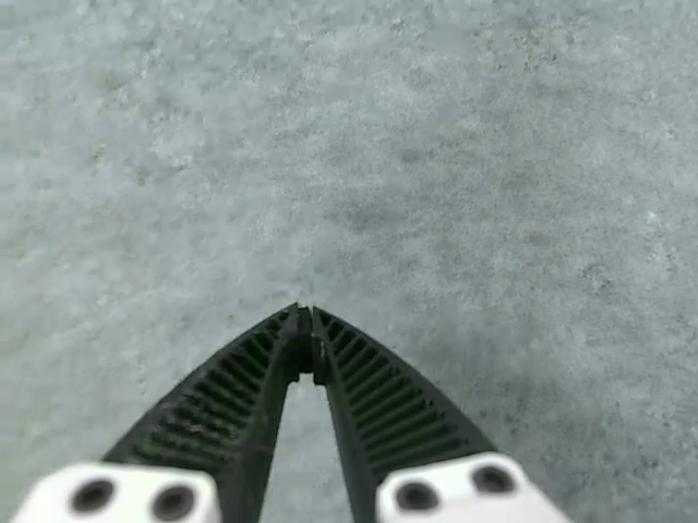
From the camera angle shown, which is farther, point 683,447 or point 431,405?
point 683,447

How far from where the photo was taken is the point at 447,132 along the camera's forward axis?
0.187m

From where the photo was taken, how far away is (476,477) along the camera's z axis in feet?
0.257

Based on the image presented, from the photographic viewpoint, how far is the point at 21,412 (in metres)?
0.161

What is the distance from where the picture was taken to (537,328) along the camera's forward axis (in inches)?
7.00

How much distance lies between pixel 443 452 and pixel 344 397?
0.077ft

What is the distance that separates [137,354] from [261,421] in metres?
0.087

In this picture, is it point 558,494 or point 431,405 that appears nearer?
point 431,405

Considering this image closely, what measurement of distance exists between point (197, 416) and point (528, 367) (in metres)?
0.125

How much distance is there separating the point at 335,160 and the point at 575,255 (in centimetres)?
9.5

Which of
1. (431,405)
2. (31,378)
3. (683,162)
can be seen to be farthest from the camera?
(683,162)

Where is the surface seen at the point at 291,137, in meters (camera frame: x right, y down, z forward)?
(-0.019, -0.043, 0.182)

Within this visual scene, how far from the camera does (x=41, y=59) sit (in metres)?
0.179

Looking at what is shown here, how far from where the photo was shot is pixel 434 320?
0.176m

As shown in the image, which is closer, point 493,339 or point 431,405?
point 431,405

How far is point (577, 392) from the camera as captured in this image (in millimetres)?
174

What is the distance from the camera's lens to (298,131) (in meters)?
0.183

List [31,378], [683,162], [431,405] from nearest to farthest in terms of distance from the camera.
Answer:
[431,405] → [31,378] → [683,162]

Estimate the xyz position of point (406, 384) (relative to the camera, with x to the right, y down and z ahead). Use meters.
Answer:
(0.013, 0.027, 0.103)

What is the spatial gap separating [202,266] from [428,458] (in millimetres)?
112

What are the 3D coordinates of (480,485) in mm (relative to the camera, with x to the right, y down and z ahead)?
(22, 36, 78)

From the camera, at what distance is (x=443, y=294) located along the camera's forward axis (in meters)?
0.178

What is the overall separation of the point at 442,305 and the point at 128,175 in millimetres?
120
